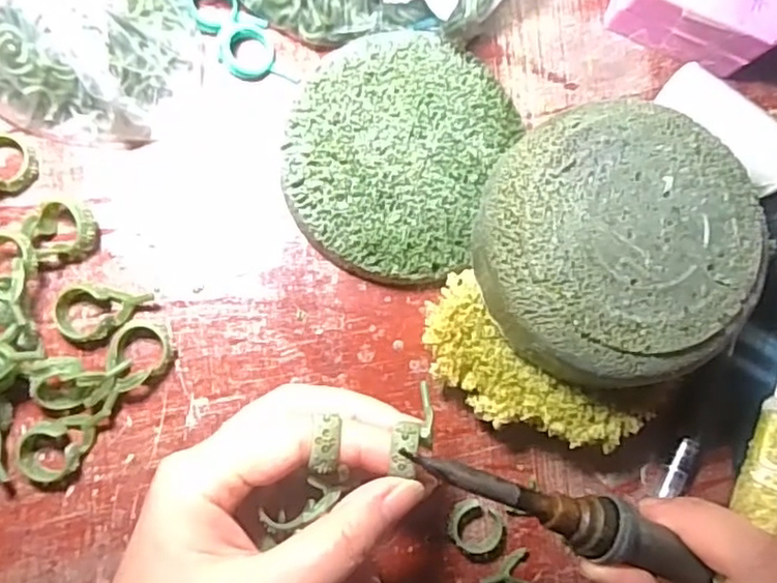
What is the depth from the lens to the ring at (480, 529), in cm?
29.2
